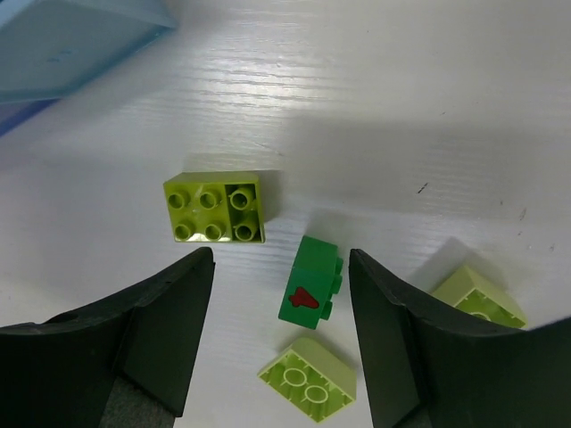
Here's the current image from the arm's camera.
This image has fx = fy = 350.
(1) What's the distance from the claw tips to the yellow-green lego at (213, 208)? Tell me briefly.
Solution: The yellow-green lego at (213, 208) is located 4.0cm from the end effector's fingertips.
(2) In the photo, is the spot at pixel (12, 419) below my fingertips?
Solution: Yes.
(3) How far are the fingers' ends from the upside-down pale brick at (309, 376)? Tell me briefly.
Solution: The Euclidean distance from the gripper fingertips to the upside-down pale brick at (309, 376) is 8.5cm.
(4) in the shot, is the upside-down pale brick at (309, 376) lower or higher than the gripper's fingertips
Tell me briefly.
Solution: The upside-down pale brick at (309, 376) is lower in the shot.
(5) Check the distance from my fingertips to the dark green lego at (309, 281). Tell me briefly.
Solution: The gap from the gripper tips to the dark green lego at (309, 281) is around 2.0cm.
